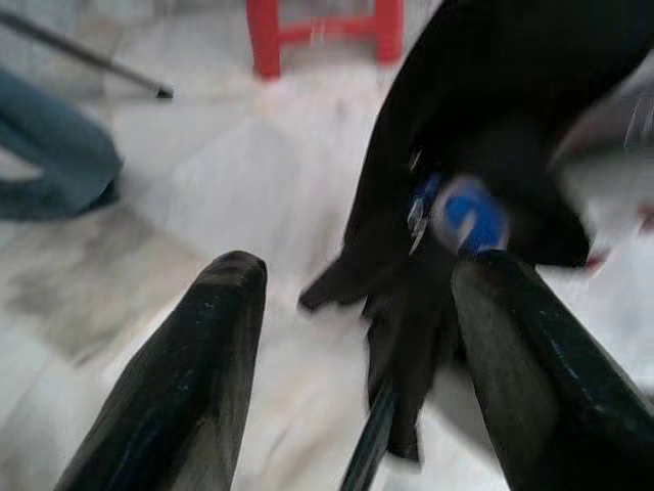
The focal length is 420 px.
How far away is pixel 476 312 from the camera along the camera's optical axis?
0.085 m

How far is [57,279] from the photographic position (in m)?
0.791

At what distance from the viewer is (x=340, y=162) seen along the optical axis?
84.2 centimetres

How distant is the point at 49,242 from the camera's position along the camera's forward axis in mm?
814

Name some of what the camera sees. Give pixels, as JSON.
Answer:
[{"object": "badge", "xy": [466, 216]}]

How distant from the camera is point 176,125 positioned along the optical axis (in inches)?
33.87

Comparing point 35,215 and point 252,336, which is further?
point 35,215

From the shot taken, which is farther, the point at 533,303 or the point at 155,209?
the point at 155,209

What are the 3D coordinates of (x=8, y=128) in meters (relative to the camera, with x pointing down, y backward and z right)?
(-0.137, -0.471, -0.368)

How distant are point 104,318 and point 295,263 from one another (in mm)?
371

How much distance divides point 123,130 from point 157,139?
79 mm

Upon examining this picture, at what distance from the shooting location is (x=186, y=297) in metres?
0.073

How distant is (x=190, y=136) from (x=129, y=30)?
308 mm

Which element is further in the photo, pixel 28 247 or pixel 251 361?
pixel 28 247

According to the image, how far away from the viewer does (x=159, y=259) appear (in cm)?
79.8

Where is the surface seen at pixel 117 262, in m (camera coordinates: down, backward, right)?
(0.031, -0.799, -0.411)

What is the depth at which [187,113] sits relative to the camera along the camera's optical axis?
2.842 feet

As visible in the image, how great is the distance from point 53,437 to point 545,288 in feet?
2.804
